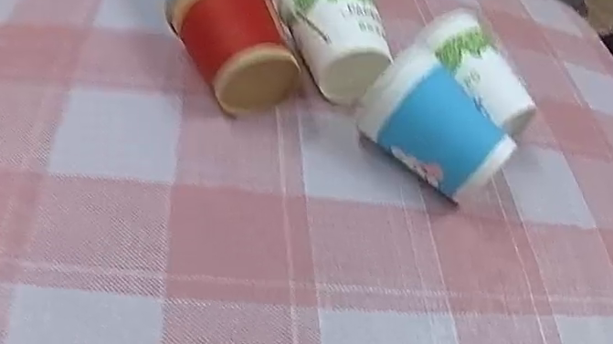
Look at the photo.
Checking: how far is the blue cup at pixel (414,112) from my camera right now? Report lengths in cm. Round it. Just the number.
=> 32
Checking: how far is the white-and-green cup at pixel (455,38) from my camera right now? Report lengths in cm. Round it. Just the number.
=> 36
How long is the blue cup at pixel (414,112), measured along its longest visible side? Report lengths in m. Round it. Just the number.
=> 0.09
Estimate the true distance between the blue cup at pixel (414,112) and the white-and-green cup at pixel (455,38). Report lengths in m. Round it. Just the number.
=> 0.09
